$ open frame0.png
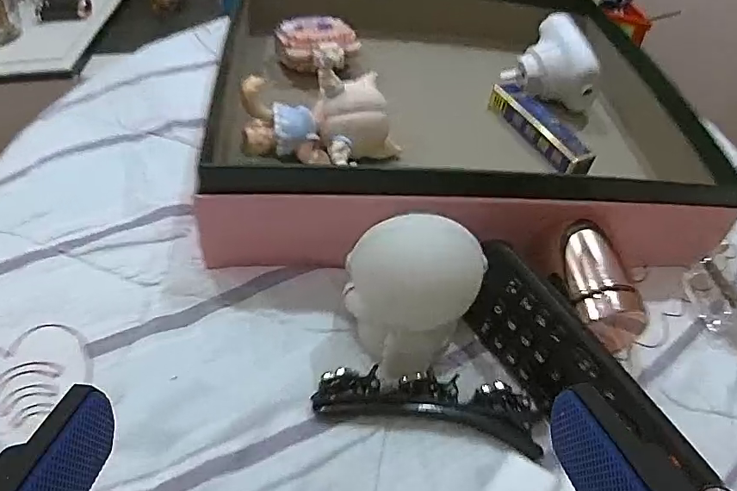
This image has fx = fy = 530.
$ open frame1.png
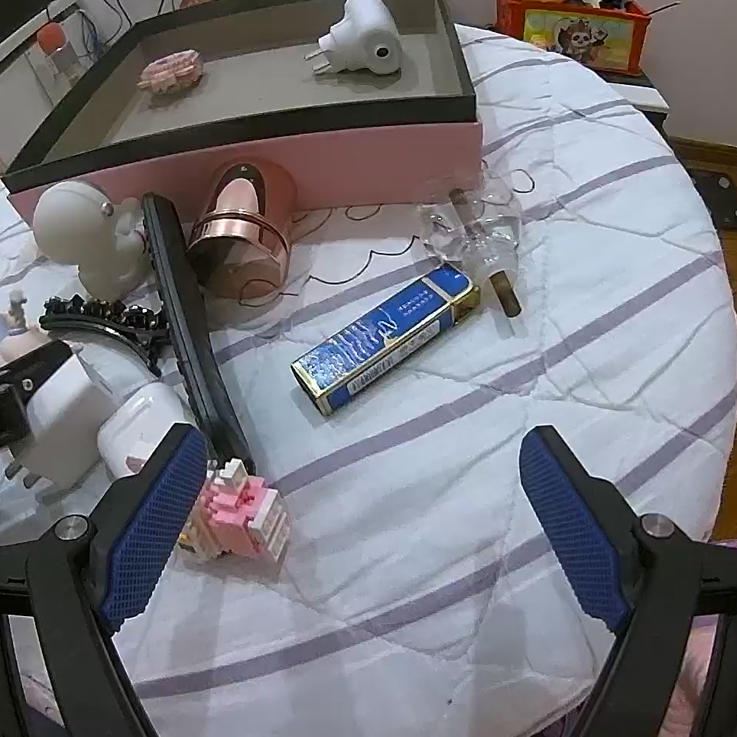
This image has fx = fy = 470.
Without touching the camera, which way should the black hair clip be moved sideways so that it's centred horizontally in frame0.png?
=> Left
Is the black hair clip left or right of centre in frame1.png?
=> Left
